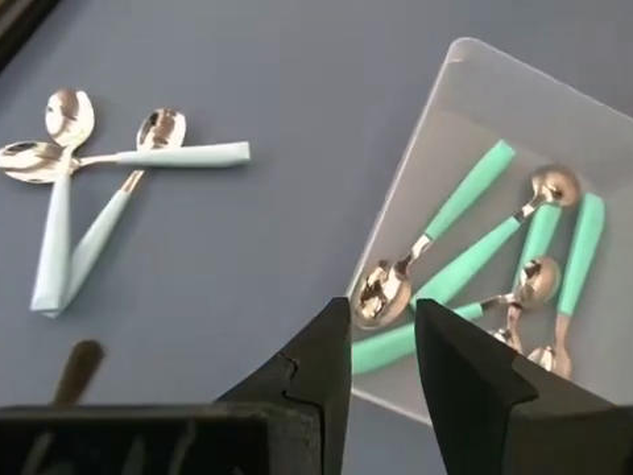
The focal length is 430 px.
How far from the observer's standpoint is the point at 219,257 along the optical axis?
11.46 inches

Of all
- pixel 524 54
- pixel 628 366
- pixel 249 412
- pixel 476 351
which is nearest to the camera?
pixel 249 412

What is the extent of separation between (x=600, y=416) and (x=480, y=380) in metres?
0.026

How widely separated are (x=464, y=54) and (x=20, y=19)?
317mm

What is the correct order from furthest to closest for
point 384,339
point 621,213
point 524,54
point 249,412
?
1. point 524,54
2. point 621,213
3. point 384,339
4. point 249,412

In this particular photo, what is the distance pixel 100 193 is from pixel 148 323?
0.095 metres

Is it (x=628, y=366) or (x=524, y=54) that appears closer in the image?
(x=628, y=366)

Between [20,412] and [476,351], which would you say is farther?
[476,351]

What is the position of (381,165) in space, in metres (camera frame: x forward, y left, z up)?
(0.329, -0.051, 0.056)

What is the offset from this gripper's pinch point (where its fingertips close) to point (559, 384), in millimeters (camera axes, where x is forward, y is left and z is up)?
(-48, -18, -2)

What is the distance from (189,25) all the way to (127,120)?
97mm

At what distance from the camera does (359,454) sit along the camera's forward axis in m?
0.264

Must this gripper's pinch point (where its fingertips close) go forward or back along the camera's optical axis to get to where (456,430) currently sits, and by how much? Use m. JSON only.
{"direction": "back", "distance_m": 0.033}

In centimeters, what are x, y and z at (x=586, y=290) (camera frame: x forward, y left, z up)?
(31.7, -21.1, -4.2)

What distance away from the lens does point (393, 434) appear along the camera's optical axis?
0.270 m

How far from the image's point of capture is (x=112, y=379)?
0.855 feet

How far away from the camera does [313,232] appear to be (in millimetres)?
305

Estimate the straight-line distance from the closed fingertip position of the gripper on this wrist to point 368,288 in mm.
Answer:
177

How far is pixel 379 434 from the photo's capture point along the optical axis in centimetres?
26.9

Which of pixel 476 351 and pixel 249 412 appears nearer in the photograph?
pixel 249 412

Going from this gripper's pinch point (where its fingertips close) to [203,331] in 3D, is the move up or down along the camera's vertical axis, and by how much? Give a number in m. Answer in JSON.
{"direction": "down", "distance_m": 0.040}

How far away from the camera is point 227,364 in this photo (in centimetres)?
27.1

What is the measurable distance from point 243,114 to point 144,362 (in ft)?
0.612

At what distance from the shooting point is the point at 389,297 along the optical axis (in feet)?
0.918

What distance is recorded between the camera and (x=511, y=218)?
31.9 cm

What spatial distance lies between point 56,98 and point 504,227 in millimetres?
333

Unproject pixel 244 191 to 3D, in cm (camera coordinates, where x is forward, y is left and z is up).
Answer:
(30.8, 5.0, 3.2)
